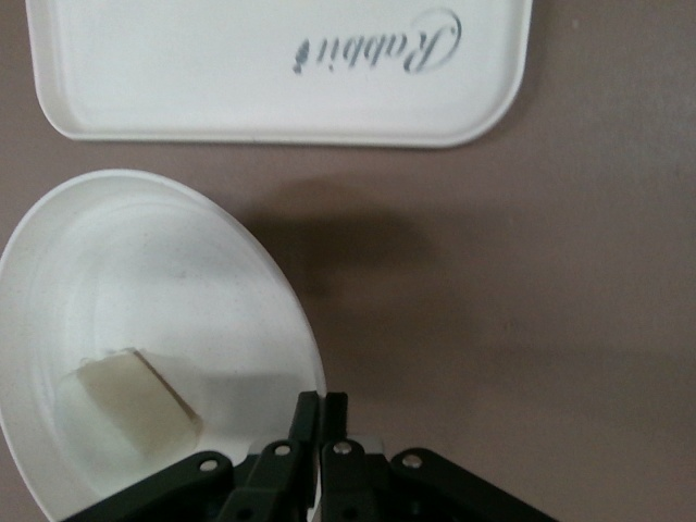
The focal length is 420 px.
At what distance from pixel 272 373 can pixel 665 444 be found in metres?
0.181

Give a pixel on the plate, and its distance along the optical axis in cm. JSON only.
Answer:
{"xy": [164, 273], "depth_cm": 19.6}

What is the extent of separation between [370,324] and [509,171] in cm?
10.6

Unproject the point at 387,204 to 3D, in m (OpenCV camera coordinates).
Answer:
(0.019, -0.030, 0.217)

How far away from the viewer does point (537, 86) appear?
0.183 meters

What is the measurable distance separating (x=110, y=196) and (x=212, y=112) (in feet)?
0.273

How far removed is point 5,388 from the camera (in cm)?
20.6

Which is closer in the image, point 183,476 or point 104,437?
point 183,476

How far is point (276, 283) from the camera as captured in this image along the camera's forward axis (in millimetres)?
170

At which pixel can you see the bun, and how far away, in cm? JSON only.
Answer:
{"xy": [132, 408], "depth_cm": 18.6}

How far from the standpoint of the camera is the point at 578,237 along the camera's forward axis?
0.188 m

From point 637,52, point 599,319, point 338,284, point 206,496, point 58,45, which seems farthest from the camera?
point 58,45

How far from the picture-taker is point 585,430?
0.201m

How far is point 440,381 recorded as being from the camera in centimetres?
22.3

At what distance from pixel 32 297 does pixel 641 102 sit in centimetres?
29.3

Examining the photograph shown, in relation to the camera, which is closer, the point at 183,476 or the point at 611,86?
the point at 183,476

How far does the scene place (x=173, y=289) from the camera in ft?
0.645

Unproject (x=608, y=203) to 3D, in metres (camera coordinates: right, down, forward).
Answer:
(0.112, -0.026, 0.182)

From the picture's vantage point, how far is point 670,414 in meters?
0.187
